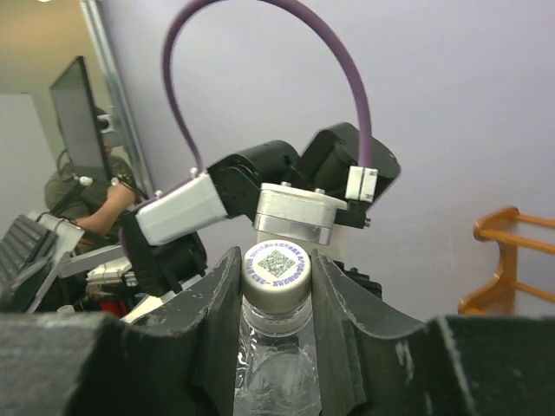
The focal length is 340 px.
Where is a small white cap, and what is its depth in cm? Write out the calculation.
Location: (276, 264)
Opposite edges: (276, 239), (276, 313)
Size in the image = 313 - 239 = 74 px
Physical size ≈ 2.9 cm
Depth = focal length × physical size / size in the image = 340 × 2.9 / 74 = 13.3 cm
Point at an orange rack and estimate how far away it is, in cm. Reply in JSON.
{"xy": [496, 296], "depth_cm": 60.2}
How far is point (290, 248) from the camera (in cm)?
13.8
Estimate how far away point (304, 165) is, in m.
0.27
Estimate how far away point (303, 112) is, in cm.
66.3
